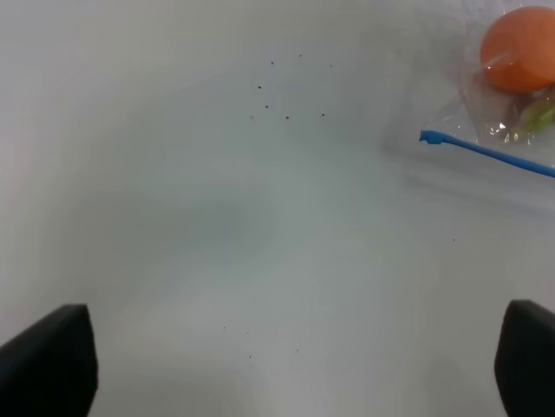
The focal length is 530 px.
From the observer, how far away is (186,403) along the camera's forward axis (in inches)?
14.30

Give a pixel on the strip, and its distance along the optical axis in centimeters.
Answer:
[429,135], 42.3 centimeters

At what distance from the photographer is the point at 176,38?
0.479 meters

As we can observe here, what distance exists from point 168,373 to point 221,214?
12.3 cm

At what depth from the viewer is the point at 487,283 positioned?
0.388 meters

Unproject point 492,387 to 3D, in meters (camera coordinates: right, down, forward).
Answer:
(0.147, 0.123, 0.362)

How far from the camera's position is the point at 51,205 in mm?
421

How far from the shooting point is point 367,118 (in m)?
0.443

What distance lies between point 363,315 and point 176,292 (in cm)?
13.8

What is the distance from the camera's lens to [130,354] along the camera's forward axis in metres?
0.376

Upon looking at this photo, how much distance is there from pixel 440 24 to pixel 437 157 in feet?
0.437

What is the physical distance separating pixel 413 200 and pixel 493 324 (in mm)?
107

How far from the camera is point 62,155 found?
43.7cm

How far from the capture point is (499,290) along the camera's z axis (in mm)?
386

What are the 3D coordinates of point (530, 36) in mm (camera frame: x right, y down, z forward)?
(190, -126, 398)

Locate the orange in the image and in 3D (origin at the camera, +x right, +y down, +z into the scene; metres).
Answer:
[519,49], at (0.184, -0.118, 0.404)
